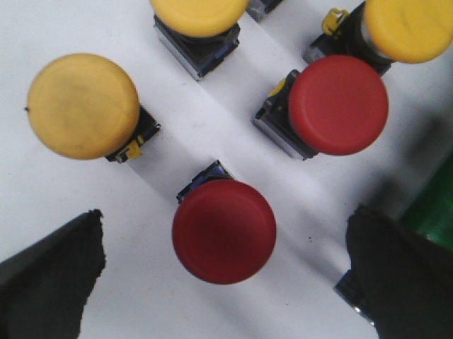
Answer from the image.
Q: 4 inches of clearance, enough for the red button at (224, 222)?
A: Yes.
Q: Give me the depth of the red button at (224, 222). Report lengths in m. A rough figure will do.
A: 0.13
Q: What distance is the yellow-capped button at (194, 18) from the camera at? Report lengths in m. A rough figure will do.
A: 0.13
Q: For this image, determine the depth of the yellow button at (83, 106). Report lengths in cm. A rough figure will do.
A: 12
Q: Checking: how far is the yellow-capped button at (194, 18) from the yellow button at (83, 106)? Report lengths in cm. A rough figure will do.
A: 5
